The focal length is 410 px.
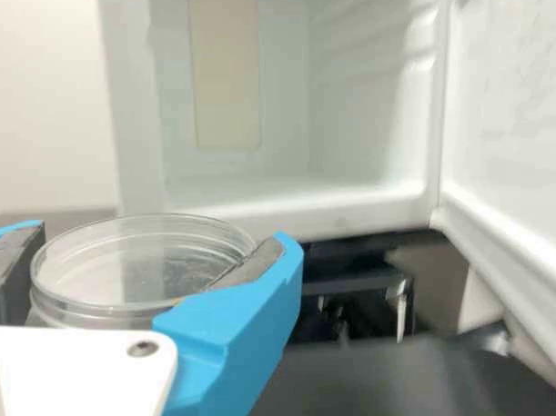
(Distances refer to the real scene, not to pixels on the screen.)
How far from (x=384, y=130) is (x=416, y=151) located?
6.1cm

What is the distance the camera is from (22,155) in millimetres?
784

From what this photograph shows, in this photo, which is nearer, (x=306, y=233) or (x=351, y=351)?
(x=351, y=351)

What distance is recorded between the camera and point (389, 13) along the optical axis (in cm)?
45.1

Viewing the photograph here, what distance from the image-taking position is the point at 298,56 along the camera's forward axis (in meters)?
0.61

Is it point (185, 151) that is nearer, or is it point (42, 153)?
point (185, 151)

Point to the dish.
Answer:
(131,264)

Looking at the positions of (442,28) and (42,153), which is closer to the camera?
(442,28)

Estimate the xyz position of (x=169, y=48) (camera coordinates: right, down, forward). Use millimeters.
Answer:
(-146, -216, 553)

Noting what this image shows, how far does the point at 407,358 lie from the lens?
255 millimetres

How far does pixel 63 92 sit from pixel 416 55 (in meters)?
0.65

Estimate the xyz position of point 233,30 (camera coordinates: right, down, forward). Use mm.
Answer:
(-62, -249, 573)

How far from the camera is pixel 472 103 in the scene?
13.74 inches

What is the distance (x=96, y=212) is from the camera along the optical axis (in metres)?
0.83

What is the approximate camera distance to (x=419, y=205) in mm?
427

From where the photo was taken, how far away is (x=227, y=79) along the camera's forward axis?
0.58 m

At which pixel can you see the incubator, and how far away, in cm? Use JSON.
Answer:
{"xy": [322, 209], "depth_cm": 38.0}

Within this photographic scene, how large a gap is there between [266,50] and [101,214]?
48.5 cm

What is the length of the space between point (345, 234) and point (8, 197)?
0.71m
